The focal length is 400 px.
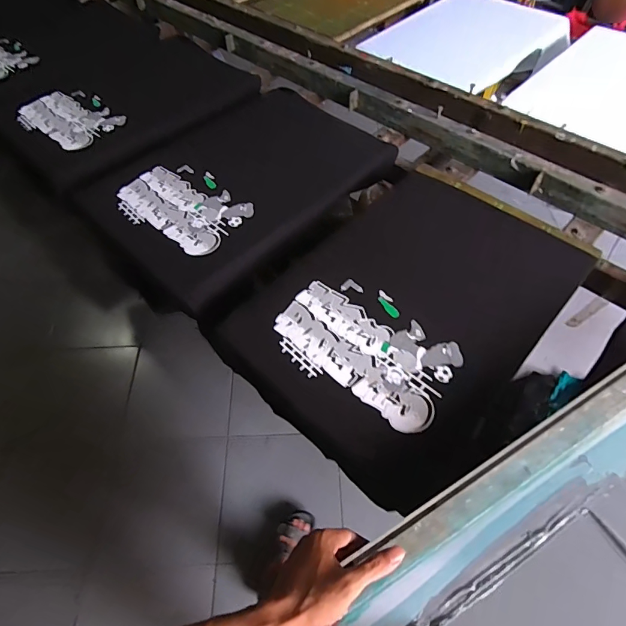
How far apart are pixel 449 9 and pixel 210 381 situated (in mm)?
1694

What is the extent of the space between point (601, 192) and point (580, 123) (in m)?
0.365

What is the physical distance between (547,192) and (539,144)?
0.177m

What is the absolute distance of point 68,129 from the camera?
1.050 m

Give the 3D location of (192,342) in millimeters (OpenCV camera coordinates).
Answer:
(-495, 122, 1662)

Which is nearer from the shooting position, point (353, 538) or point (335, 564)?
point (335, 564)

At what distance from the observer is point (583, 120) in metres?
1.051

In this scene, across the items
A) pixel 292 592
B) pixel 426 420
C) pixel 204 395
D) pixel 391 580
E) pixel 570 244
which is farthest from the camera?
pixel 204 395

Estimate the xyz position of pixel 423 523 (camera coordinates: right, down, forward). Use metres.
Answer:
(0.122, 0.233, 0.446)

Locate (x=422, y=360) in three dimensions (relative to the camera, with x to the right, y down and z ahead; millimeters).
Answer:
(171, 74, 630)

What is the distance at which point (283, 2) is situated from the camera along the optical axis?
1.547m

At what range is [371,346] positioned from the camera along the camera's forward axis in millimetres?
645

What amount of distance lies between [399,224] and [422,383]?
36.8cm

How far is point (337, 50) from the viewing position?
49.39 inches

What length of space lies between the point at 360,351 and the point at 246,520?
1.002 meters

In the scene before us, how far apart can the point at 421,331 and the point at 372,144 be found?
60.1cm

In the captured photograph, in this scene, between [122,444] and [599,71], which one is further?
[122,444]

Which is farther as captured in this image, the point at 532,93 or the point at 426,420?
the point at 532,93

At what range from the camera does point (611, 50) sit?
4.110 feet

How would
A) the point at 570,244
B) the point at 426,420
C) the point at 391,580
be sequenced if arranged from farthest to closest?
1. the point at 570,244
2. the point at 426,420
3. the point at 391,580

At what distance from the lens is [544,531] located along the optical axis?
0.454 m

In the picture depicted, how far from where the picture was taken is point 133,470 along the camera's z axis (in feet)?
5.913

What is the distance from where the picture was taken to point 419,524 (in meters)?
0.446
